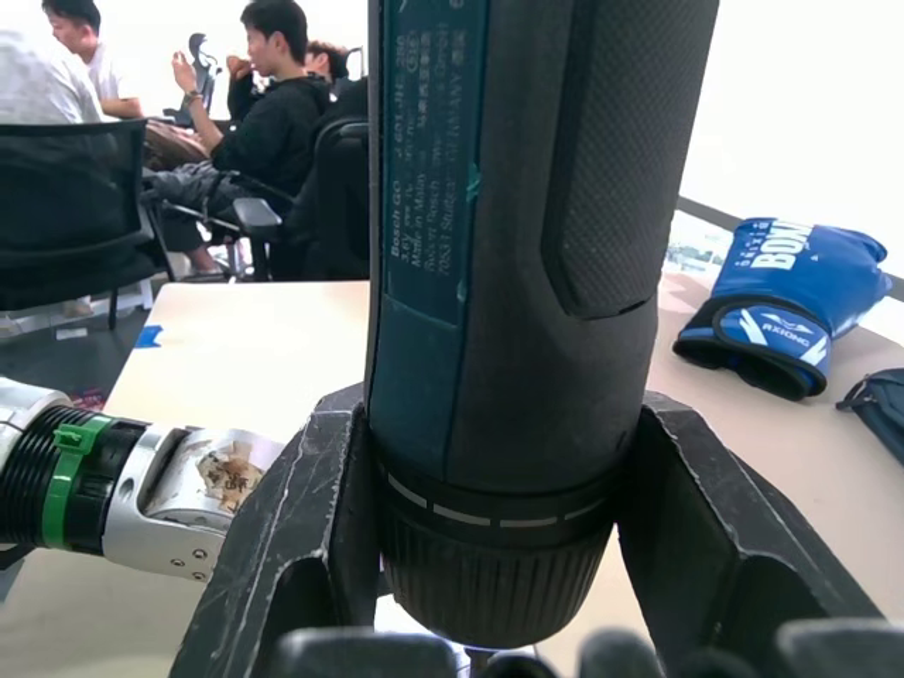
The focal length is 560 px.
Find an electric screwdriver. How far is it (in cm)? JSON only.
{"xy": [531, 120], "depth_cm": 5.4}
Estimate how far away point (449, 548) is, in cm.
7.4
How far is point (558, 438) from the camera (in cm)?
6.5
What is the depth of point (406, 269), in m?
0.062
